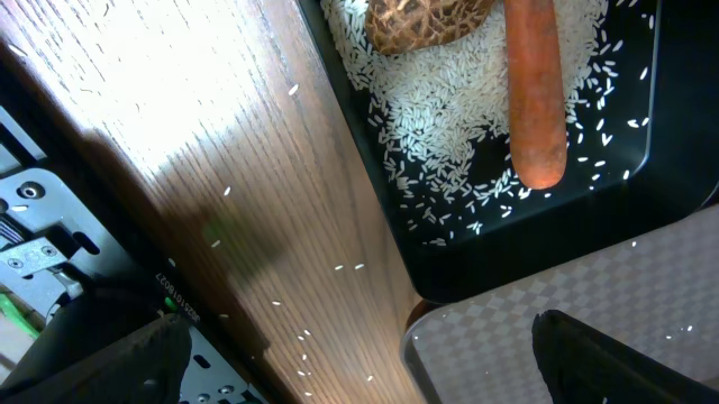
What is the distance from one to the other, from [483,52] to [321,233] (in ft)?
0.468

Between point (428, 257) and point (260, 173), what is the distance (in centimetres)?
12.5

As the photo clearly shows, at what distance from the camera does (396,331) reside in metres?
0.301

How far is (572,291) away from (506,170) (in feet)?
0.454

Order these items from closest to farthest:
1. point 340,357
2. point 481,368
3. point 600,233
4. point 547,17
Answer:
point 547,17, point 600,233, point 340,357, point 481,368

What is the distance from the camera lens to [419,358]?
32.0 centimetres

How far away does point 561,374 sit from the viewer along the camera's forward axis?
0.268 ft

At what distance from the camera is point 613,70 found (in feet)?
0.673

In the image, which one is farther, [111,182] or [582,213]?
[582,213]

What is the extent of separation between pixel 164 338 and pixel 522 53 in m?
0.183

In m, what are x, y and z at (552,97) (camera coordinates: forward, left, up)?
(0.180, -0.094, 0.053)

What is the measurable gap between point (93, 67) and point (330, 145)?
0.121 metres

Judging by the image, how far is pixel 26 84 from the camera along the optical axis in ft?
0.567

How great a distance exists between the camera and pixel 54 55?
168 millimetres

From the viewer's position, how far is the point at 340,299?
27.2cm

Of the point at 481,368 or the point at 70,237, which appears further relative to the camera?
the point at 481,368

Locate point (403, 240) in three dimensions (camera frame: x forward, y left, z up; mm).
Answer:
(245, -28, -25)

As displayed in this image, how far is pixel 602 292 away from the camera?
0.300 meters

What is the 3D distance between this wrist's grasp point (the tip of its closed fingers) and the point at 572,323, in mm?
51

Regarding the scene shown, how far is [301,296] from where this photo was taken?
10.48 inches

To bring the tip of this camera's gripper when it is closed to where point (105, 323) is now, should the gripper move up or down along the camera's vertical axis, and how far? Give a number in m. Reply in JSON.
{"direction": "down", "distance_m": 0.031}

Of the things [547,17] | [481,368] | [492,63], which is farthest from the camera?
[481,368]

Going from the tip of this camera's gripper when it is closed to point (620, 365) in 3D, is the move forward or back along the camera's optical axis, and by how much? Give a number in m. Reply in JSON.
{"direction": "back", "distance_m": 0.029}

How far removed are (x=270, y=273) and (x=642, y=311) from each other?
32.5 cm

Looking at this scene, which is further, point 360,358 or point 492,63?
point 360,358

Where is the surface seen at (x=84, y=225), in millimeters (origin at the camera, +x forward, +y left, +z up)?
(183, 141, -11)

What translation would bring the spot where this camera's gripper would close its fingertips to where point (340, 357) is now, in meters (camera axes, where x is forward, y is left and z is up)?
(0.214, 0.017, -0.098)
